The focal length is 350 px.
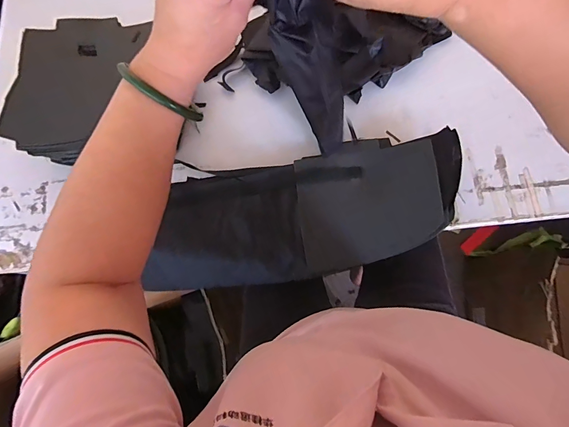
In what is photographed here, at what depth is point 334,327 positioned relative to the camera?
0.398 m

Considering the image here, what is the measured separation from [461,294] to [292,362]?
1.067m

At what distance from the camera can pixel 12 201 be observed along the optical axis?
612mm

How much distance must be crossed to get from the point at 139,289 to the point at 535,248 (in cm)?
89.3

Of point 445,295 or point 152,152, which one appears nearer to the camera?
point 152,152

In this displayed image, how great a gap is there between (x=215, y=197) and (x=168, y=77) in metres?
0.312

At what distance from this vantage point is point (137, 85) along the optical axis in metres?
0.270

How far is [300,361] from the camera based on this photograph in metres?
0.319

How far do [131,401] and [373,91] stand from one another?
557mm

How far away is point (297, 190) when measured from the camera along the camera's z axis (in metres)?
0.554

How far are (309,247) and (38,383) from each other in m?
0.365

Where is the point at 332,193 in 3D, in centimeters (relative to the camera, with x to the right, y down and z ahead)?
(7.8, -3.2, 55.1)

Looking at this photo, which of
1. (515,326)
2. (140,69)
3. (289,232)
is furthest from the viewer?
(515,326)

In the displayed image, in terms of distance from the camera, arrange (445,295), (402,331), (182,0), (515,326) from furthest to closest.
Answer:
(515,326) → (445,295) → (402,331) → (182,0)

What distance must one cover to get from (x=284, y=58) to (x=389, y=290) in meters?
0.475

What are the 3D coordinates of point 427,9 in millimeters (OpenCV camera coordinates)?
(84, -119, 198)

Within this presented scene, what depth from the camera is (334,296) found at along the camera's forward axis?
48.88 inches

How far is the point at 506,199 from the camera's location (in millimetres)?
537

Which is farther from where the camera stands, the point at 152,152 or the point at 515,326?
the point at 515,326

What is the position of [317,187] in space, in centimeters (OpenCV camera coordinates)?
(5.4, -4.1, 55.4)

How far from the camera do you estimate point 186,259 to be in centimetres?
55.8

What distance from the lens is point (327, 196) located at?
550 mm
